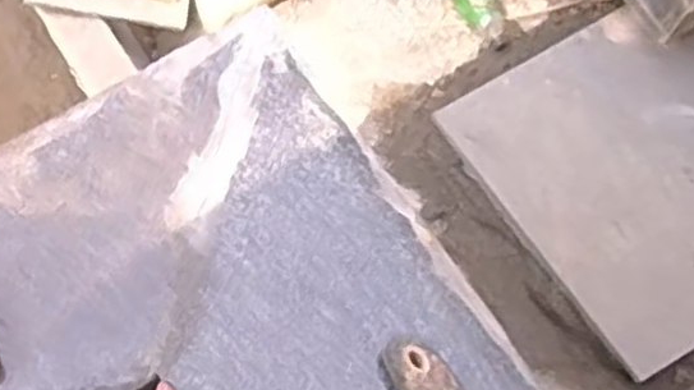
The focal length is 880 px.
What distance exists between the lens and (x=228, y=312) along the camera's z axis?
0.587 m

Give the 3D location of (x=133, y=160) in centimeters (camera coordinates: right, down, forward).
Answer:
(-15.5, -2.6, 62.7)

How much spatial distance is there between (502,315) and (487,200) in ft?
0.717

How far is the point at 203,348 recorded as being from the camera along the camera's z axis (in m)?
0.574

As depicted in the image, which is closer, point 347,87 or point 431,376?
point 431,376

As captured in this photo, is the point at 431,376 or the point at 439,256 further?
the point at 439,256

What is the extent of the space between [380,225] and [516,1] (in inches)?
59.70

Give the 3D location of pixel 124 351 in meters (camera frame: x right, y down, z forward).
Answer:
(-0.148, 0.104, 0.567)

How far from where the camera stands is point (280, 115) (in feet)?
2.149

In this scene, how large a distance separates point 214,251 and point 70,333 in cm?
11.4

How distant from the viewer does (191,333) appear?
0.577 metres

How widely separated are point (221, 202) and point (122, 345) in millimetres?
125

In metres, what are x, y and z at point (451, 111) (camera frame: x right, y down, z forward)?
(0.197, -0.159, 1.790)

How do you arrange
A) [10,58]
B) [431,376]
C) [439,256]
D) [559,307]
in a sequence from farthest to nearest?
[10,58] > [559,307] > [439,256] > [431,376]

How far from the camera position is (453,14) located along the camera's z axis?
199.9 cm

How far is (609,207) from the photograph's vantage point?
175.2cm

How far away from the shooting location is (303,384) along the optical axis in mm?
573

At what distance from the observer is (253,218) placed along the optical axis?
0.619 metres

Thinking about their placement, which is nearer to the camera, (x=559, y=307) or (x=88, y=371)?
(x=88, y=371)

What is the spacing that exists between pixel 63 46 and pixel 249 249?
1416 millimetres

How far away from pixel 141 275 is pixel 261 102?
16.0 cm

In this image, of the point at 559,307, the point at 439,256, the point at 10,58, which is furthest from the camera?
the point at 10,58

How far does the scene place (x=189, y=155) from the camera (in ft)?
2.077
